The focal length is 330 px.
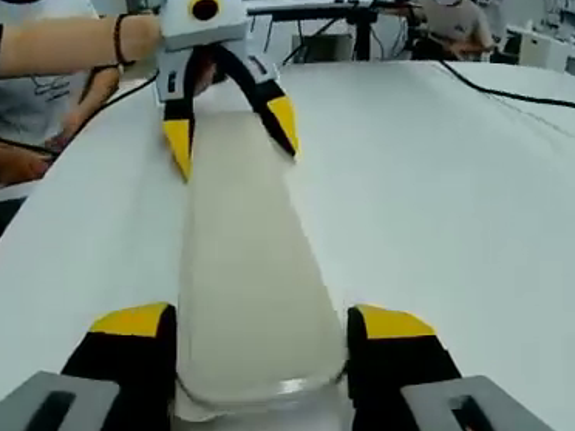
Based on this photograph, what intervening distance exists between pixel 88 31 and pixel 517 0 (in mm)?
5729

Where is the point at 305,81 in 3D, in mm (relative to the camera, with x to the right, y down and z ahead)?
(28, -195, 447)

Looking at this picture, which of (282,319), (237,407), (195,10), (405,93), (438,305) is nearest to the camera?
(237,407)

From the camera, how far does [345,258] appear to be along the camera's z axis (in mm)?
170

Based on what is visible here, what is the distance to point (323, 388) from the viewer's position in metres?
0.086

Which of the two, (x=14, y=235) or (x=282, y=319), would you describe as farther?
(x=14, y=235)

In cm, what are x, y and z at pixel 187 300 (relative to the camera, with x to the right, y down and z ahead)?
(-3.4, 3.1, 10.8)

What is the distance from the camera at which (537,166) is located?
235 millimetres

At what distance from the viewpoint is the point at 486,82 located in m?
0.462

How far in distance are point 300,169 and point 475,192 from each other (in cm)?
13.4

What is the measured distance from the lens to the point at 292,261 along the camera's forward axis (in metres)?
0.126

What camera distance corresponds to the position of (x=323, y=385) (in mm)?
85

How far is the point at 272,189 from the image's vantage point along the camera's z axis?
165 millimetres

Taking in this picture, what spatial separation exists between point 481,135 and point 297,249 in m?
0.271

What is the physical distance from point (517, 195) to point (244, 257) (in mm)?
207

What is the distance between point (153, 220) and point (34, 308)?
0.313ft

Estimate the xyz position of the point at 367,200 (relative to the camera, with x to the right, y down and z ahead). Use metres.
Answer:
(0.052, -0.009, 0.211)

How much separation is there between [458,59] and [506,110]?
1828mm

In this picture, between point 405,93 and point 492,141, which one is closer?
point 492,141

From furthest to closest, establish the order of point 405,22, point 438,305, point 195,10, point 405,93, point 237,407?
point 405,22
point 405,93
point 195,10
point 438,305
point 237,407

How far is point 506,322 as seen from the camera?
125mm

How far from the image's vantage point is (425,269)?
0.523ft

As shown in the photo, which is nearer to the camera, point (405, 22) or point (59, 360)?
point (59, 360)
